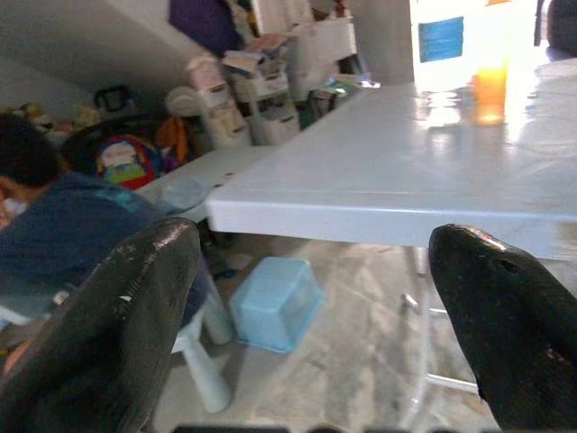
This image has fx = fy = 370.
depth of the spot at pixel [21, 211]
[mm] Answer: I'd say 829 mm.
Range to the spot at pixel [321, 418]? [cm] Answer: Approximately 91.4 cm.
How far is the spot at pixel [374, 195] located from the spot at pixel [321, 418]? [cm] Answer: They're about 76.3 cm apart.
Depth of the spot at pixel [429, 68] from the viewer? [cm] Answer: Around 48.5 cm.
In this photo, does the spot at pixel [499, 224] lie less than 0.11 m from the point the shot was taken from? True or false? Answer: false
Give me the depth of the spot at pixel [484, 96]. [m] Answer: 0.481 m.
